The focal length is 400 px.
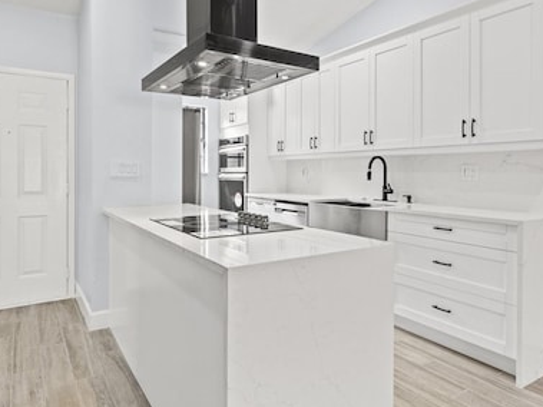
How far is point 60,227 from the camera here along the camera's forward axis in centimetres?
375

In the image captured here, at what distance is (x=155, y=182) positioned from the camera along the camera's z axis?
10.9 feet

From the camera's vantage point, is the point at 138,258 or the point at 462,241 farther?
the point at 462,241

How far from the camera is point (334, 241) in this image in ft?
5.36

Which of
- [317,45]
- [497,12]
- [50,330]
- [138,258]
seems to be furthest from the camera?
[317,45]

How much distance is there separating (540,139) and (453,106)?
0.64 m

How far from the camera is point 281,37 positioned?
4.67m

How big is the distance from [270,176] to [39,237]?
8.37ft

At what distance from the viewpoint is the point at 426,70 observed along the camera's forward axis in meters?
3.12

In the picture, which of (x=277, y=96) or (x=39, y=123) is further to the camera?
(x=277, y=96)

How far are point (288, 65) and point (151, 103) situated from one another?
1.68m

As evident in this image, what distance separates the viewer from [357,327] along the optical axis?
4.96 ft

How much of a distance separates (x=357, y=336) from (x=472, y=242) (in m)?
1.47

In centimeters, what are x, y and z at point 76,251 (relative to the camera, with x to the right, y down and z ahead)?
(-182, 43, 378)

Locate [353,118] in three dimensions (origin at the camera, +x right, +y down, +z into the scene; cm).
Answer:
(78, -83, 380)

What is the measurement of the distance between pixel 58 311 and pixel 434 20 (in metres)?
3.87

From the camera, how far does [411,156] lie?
143 inches

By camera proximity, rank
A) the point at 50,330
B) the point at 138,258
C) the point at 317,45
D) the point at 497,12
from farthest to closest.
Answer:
the point at 317,45 > the point at 50,330 > the point at 497,12 > the point at 138,258

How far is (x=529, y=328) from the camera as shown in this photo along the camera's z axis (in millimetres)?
2419

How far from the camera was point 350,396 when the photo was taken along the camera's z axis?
1.51 metres

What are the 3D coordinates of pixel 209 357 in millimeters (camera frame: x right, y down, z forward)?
(-201, 492, 1354)

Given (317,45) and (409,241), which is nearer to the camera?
(409,241)

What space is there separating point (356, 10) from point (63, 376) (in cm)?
409
